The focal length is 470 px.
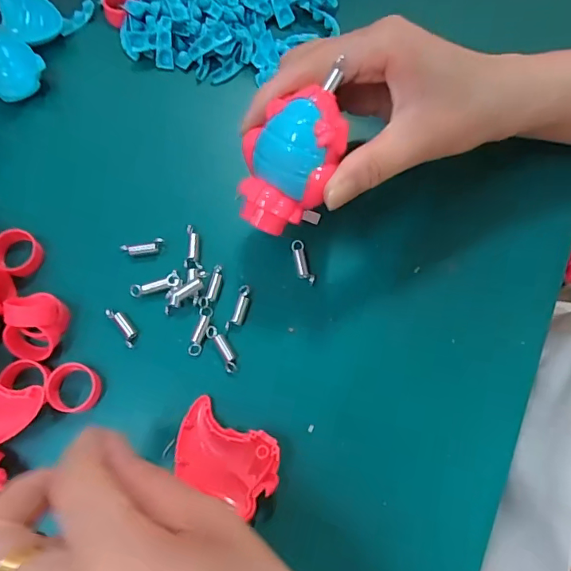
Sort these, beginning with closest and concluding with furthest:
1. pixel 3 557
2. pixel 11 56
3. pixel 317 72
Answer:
pixel 3 557
pixel 317 72
pixel 11 56

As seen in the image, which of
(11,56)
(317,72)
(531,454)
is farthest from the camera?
(11,56)

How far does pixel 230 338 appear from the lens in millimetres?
260

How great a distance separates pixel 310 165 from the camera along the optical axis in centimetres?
21.5

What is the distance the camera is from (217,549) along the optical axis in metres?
0.139

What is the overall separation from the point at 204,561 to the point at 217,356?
0.436 ft

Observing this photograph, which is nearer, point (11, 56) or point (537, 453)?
point (537, 453)

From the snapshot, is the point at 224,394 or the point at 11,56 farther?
the point at 11,56

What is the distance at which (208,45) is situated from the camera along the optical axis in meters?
0.307

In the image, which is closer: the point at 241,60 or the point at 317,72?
the point at 317,72

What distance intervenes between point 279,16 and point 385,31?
0.147 meters

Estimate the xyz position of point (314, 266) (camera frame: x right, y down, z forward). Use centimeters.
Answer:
(1.7, -1.1, 27.4)

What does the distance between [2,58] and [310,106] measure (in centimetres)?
22.6

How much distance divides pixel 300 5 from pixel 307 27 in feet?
0.047

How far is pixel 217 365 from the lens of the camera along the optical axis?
25.6 centimetres

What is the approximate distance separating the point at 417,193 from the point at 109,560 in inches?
9.58

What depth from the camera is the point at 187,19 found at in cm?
30.7

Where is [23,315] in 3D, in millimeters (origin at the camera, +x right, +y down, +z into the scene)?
(-134, 16, 234)

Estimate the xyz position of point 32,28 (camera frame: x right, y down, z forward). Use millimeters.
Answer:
(-170, -172, 315)

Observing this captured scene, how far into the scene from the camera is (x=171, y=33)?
0.310m

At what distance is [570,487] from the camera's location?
20.8cm

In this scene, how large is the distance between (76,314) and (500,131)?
253mm

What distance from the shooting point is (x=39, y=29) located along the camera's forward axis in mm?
316
